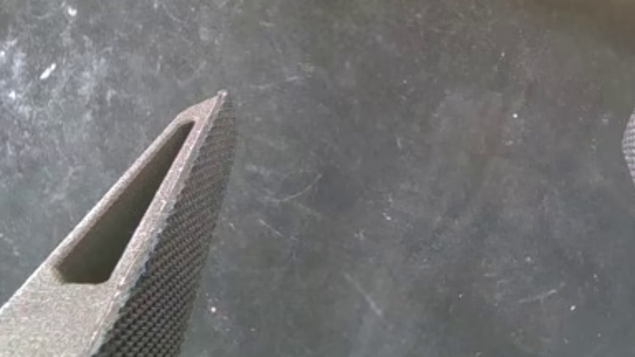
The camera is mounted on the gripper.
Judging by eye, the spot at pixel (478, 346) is 25 centimetres from the camera.
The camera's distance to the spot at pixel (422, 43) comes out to 25 centimetres.
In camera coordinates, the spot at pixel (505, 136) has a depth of 24 centimetres.
